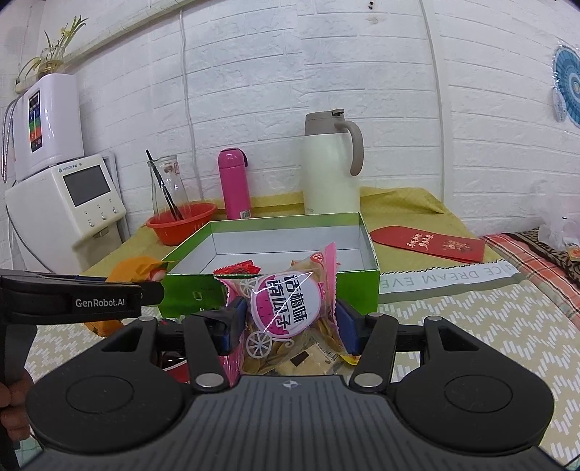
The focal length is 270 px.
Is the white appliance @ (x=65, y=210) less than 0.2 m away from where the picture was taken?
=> no
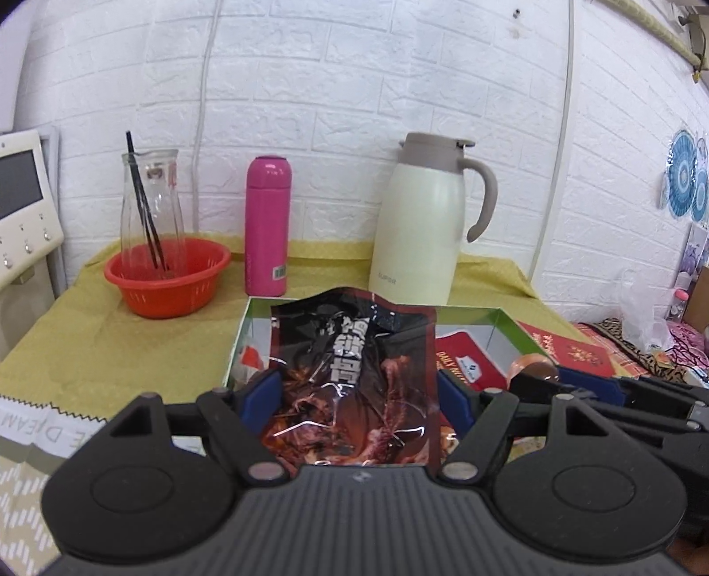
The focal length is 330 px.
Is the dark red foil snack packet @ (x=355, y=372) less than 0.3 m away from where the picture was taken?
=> yes
